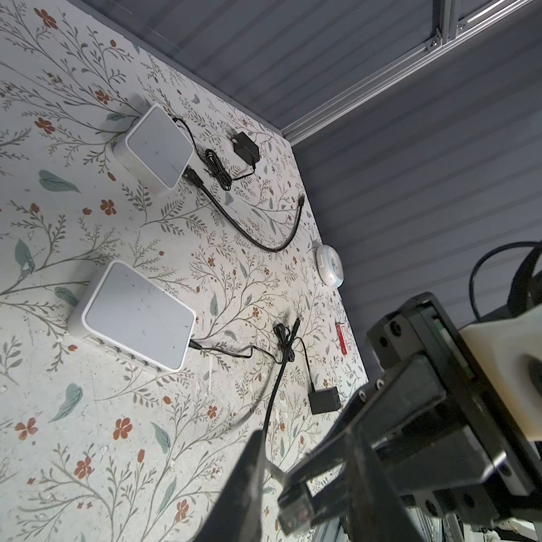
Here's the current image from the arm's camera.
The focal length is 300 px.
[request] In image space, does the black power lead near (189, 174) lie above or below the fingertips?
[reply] The black power lead near (189, 174) appears above the fingertips in the photo.
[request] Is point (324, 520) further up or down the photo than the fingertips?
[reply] In the photo, point (324, 520) appears further down.
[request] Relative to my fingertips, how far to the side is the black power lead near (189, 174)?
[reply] From here, 6.1 inches left.
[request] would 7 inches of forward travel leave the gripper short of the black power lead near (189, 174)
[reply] Yes
